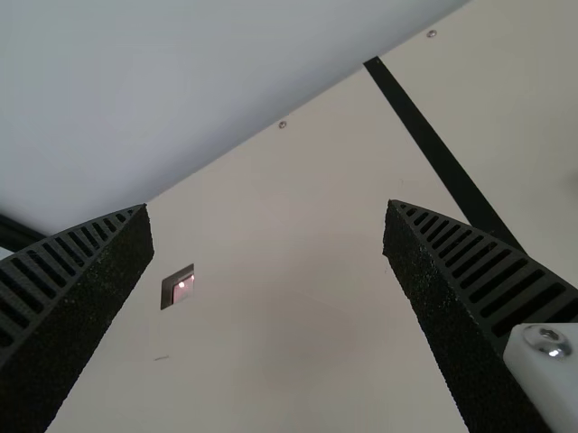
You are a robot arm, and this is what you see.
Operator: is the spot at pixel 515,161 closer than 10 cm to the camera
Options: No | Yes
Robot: No
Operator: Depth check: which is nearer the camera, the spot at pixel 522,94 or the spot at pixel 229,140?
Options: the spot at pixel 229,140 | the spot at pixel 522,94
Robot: the spot at pixel 522,94
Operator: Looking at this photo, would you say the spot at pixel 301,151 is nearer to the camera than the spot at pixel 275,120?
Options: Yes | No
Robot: Yes
